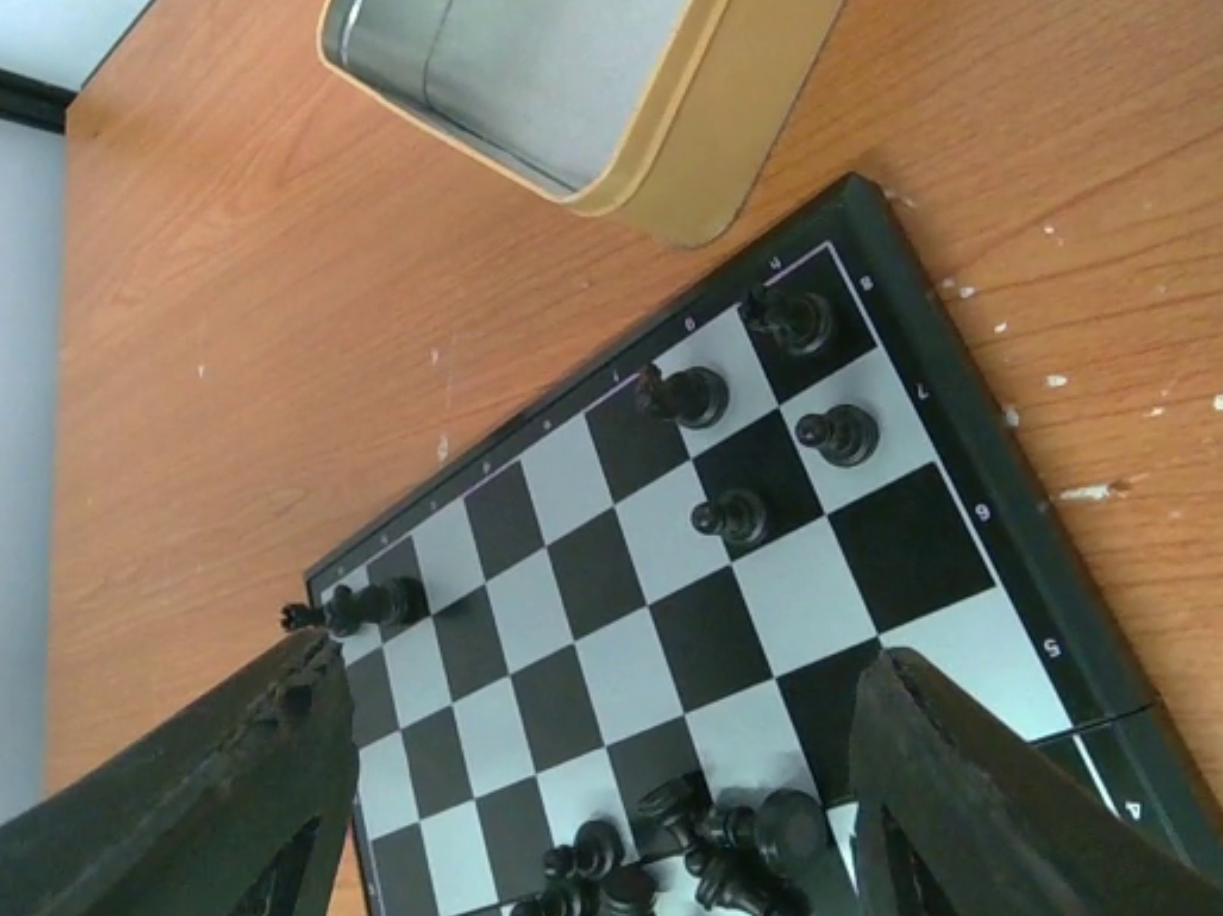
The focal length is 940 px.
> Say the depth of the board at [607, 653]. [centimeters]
Roughly 28 centimeters
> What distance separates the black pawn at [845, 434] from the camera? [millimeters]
Roughly 227 millimeters
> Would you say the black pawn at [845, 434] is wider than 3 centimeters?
No
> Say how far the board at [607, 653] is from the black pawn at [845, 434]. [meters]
Roughly 0.10 meters
